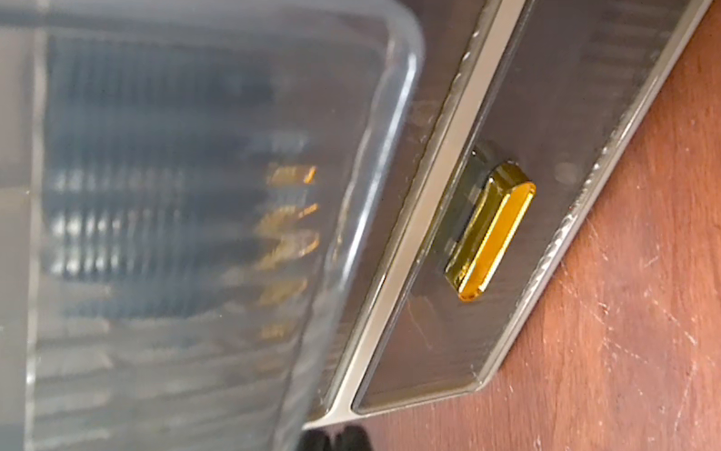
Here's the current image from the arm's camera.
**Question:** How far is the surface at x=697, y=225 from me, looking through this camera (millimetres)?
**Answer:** Maybe 202mm.

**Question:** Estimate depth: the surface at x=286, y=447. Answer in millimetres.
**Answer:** It's 94mm away.

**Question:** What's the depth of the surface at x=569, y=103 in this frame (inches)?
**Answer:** Roughly 7.4in.

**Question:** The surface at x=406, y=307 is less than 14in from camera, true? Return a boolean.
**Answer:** True

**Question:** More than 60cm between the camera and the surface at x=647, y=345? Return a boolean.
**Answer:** False

